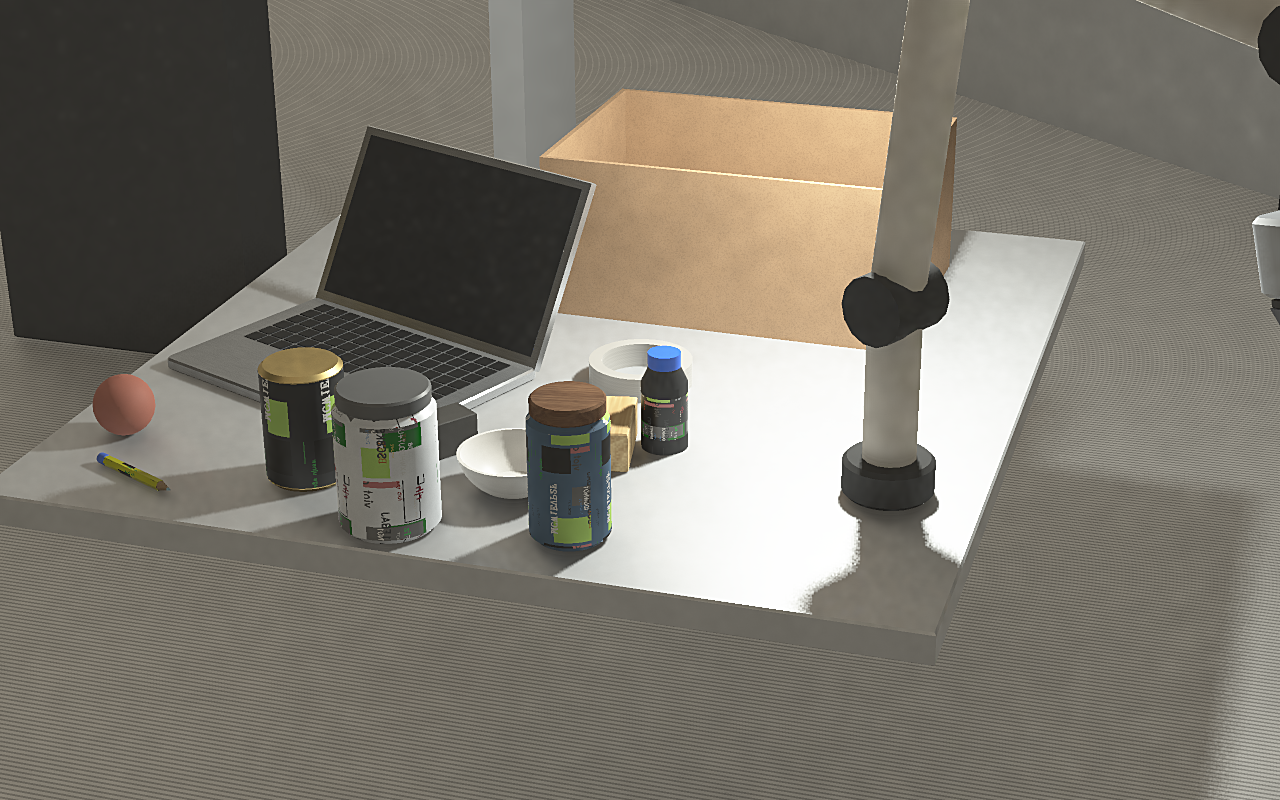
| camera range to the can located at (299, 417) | 190 centimeters. |
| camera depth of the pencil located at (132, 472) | 196 centimeters. |
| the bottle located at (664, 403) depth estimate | 198 centimeters. |
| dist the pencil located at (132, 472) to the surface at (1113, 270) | 259 centimeters. |
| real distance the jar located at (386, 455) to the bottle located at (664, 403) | 29 centimeters. |
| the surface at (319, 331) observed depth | 224 centimeters. |
